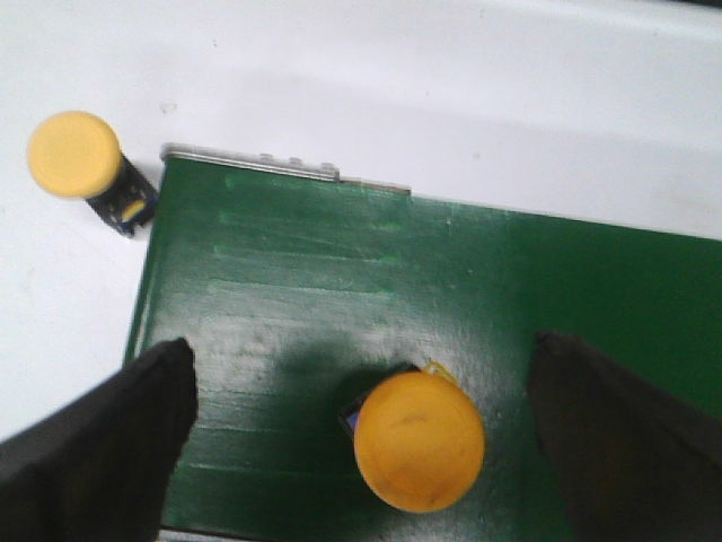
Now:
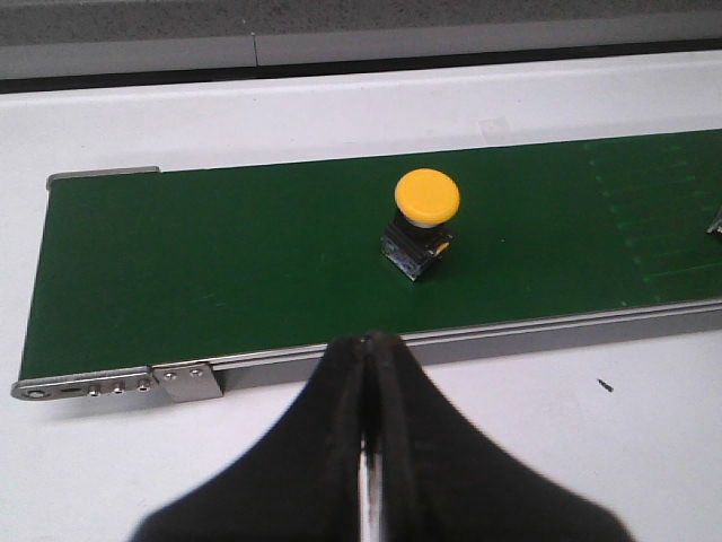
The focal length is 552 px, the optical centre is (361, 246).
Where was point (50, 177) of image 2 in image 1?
[167, 146]
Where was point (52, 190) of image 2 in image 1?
[168, 166]
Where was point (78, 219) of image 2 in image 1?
[202, 237]
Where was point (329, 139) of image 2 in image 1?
[583, 120]
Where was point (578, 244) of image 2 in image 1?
out of view
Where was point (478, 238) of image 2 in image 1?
out of view
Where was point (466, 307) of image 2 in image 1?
out of view
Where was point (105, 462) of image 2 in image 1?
out of view
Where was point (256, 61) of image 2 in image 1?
out of view
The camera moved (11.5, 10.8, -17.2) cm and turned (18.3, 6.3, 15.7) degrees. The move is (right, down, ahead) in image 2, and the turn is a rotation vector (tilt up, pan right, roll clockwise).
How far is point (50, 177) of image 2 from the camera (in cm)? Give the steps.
Match in image 1: (167, 146)
Lens distortion: small
With the camera's turn undone = (167, 146) rotated by (-18.3, -6.3, -15.7) degrees = (97, 390)
Disparity in y = 390 - 177 = 213 px
Pixels from centre = 390 - 246 = 144 px
Depth = (focal length × move down - pixels from centre × move ahead) / disparity = (552 × 10.8 - 144 × (-17.2)) / 213 = (5961.6 - (-2476.8)) / 213 = 8438.4 / 213 = 39.6 cm
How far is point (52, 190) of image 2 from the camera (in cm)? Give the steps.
Match in image 1: (168, 166)
Lens distortion: small
With the camera's turn undone = (168, 166) rotated by (-18.3, -6.3, -15.7) degrees = (102, 411)
Disparity in y = 411 - 190 = 221 px
Pixels from centre = 411 - 246 = 165 px
Depth = (focal length × move down - pixels from centre × move ahead) / disparity = (552 × 10.8 - 165 × (-17.2)) / 221 = (5961.6 - (-2838)) / 221 = 8799.6 / 221 = 39.8 cm
